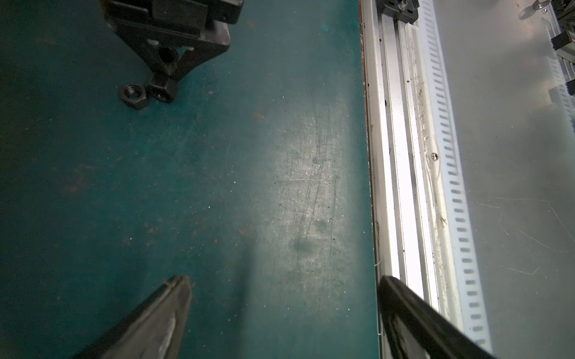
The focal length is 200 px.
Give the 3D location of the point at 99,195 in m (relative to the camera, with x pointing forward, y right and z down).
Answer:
(0.146, -0.134, 0.014)

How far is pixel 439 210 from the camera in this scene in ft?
0.793

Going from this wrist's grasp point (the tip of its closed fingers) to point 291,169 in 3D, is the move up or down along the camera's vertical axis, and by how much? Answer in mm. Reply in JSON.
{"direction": "up", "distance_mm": 55}

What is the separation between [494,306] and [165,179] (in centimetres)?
37.8

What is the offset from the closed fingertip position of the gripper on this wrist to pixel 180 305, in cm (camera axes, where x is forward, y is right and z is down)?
(-0.8, -4.5, 0.3)

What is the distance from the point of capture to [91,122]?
0.504ft

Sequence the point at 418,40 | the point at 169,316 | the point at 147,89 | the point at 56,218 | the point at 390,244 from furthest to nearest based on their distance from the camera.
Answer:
1. the point at 418,40
2. the point at 390,244
3. the point at 147,89
4. the point at 56,218
5. the point at 169,316

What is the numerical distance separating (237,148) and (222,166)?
0.81 inches

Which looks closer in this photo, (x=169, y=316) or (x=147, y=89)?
(x=169, y=316)

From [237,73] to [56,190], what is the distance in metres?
0.164

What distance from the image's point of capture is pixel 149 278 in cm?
14.4

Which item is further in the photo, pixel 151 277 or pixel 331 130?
pixel 331 130

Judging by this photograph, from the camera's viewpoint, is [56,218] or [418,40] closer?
[56,218]

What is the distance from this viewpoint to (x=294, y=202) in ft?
0.623

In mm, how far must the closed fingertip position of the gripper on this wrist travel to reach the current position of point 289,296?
88

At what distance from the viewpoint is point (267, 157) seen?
0.627ft

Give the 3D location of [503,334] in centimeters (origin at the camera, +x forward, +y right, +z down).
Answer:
(22.9, 25.0, 17.2)

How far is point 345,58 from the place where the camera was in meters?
0.251

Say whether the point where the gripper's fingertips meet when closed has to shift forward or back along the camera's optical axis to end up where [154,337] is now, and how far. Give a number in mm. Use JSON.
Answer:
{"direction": "back", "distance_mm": 24}

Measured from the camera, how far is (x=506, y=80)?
0.359 meters

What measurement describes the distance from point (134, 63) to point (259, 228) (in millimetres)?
171

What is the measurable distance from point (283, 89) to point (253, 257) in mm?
158

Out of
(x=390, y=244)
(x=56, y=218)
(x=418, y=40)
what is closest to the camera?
(x=56, y=218)

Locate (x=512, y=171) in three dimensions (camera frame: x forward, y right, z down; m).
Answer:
(0.303, 0.345, -0.004)

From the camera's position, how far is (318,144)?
0.212 m

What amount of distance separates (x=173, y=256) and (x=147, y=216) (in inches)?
1.36

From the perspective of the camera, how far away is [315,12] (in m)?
0.252
